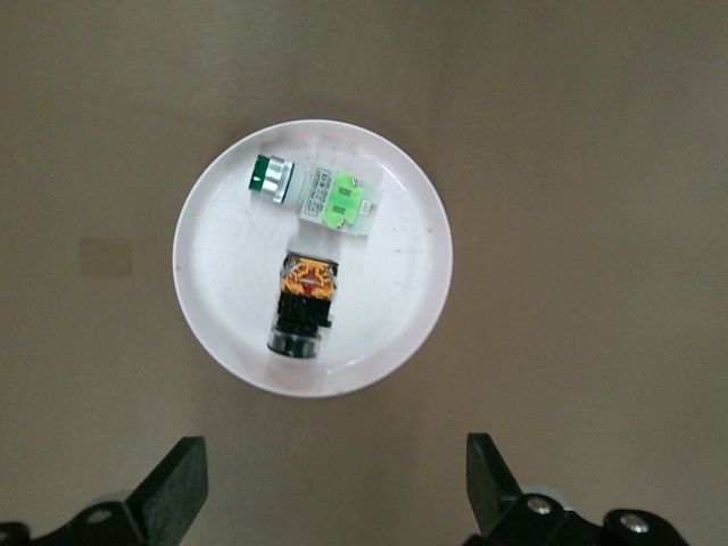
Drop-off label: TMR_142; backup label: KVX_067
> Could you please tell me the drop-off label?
The drop-off label is TMR_142.
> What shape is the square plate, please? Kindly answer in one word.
Round
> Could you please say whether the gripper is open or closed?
It is open.
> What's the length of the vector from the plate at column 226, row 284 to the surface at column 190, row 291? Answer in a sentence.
The segment joining the plate at column 226, row 284 and the surface at column 190, row 291 has a length of 2.3 centimeters.
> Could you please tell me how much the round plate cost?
I'm sorry, but the plate's price can't be told from the photo.
